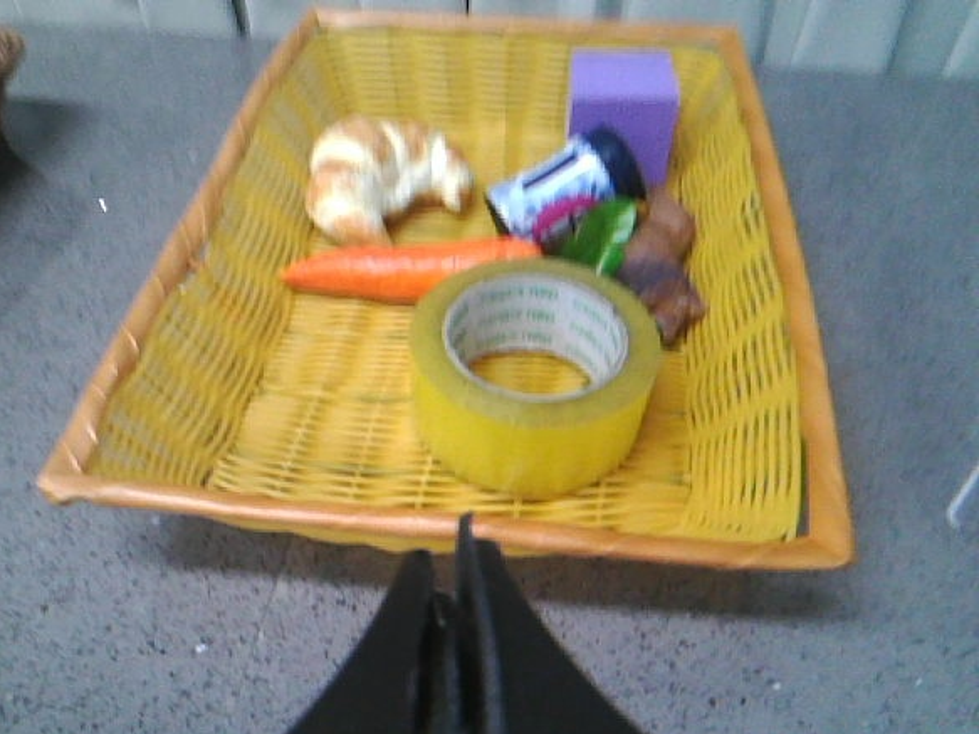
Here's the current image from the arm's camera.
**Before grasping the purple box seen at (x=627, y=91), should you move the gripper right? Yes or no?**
yes

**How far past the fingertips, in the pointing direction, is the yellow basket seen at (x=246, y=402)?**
approx. 26.7 cm

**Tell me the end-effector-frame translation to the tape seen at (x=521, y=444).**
right 3.0 cm, down 6.9 cm and forward 20.6 cm

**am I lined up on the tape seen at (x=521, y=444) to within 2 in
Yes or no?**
no

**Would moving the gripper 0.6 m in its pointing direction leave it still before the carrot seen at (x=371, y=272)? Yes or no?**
no

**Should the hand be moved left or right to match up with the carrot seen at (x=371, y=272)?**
left

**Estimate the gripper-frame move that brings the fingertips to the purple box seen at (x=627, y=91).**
right 10.2 cm, up 6.1 cm and forward 40.1 cm

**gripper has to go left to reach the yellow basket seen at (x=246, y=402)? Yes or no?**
yes

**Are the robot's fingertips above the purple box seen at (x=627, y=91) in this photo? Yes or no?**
no

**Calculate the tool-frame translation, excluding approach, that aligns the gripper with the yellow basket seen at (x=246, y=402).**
left 9.6 cm and down 7.6 cm

